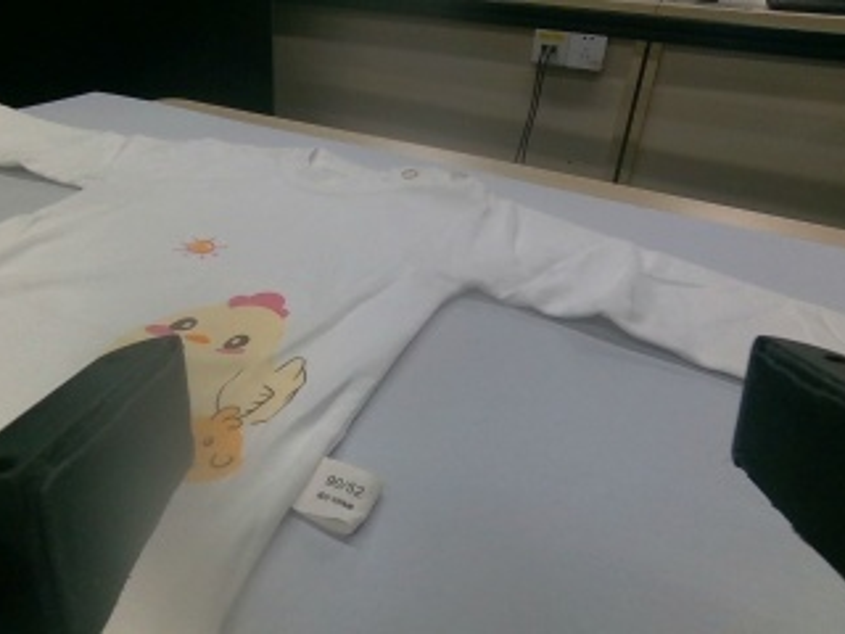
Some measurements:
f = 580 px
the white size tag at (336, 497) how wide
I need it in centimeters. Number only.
2.2

